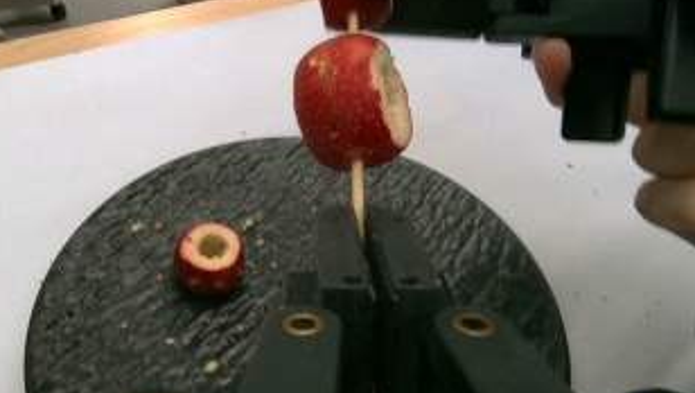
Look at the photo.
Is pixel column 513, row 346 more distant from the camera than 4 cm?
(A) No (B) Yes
B
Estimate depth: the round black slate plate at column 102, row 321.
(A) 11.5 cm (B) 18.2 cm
B
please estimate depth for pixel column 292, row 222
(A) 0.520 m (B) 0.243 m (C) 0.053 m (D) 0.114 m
B
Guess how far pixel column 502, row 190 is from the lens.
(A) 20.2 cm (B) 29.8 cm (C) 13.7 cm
B
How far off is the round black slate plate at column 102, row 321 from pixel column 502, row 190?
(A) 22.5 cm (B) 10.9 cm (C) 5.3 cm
A
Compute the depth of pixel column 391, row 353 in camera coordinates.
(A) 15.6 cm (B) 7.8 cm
B
